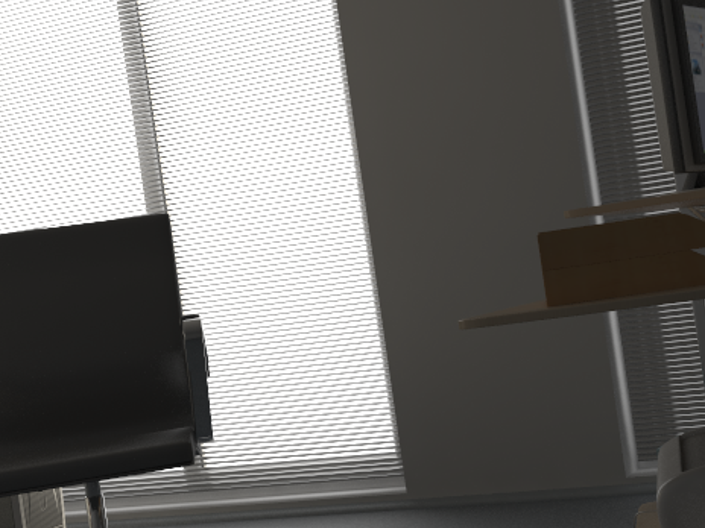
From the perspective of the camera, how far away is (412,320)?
182 inches

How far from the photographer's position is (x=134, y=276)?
3383mm

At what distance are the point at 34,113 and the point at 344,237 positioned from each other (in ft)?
5.10

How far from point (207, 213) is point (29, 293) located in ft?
6.22

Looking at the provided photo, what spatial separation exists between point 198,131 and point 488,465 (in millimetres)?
1720

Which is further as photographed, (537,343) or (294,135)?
(294,135)

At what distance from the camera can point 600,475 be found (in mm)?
4329

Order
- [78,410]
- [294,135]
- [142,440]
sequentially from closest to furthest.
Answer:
[142,440] < [78,410] < [294,135]

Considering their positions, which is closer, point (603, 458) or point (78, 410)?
point (78, 410)

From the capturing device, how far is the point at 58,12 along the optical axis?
5.50m

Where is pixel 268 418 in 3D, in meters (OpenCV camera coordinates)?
(-0.31, 0.58, 5.15)

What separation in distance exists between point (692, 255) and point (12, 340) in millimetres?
1849

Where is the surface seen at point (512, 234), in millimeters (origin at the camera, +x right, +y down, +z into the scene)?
(529, -98, 4424)

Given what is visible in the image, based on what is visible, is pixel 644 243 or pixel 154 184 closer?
pixel 644 243

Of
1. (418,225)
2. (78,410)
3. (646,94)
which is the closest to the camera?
(78,410)

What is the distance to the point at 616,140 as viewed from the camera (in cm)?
430

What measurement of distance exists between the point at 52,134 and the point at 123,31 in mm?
583

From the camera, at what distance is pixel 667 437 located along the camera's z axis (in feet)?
14.1

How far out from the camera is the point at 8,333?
10.9ft

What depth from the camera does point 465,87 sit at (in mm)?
4477

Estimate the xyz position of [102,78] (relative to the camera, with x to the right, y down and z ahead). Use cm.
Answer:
(-94, -71, 526)

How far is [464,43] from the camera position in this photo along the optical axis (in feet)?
14.7

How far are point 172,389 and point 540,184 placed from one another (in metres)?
1.58
